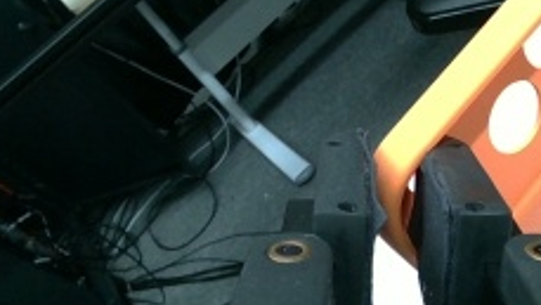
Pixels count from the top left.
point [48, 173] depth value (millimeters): 1734
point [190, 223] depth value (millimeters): 1644
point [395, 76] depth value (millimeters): 1535
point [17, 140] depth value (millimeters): 1639
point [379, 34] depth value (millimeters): 1726
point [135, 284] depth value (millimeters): 1602
